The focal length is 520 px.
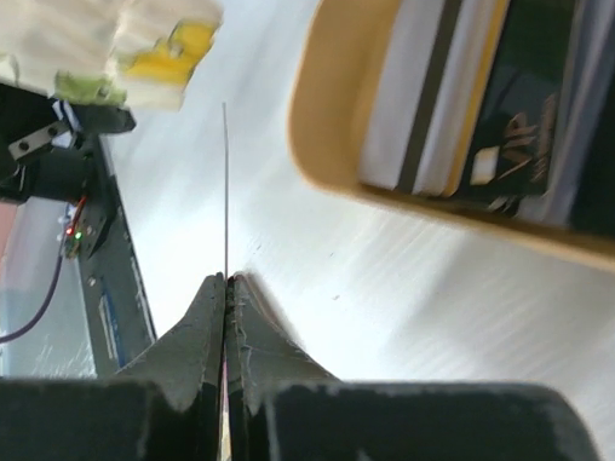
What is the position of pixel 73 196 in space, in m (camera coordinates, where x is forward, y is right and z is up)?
(0.554, -0.262, 0.038)

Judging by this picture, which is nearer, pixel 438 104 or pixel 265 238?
pixel 438 104

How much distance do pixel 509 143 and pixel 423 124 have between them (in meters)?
0.04

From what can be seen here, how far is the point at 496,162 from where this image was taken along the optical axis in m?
0.18

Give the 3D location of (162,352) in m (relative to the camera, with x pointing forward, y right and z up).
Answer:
(0.087, -0.025, -0.021)

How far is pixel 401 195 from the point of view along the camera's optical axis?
0.21 metres

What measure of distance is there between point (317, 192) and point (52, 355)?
0.49 metres

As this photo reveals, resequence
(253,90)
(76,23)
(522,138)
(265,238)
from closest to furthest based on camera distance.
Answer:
(76,23), (522,138), (265,238), (253,90)

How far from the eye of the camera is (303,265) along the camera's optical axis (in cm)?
28.0

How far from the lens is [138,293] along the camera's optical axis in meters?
0.43

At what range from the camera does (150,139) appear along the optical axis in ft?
1.52

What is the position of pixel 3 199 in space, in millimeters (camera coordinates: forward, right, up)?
(500, -314, 33)

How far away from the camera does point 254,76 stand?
1.121 feet

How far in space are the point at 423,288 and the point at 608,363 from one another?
6.9cm

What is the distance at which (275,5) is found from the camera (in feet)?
1.09

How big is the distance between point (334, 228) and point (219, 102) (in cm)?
16.1

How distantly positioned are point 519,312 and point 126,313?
351 mm

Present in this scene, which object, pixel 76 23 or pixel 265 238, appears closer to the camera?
pixel 76 23

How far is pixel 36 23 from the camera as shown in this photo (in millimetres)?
133

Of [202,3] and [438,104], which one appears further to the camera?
[438,104]

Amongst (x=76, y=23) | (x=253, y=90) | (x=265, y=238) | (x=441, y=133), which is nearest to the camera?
(x=76, y=23)

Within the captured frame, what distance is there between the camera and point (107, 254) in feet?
1.65

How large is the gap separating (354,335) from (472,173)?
98mm
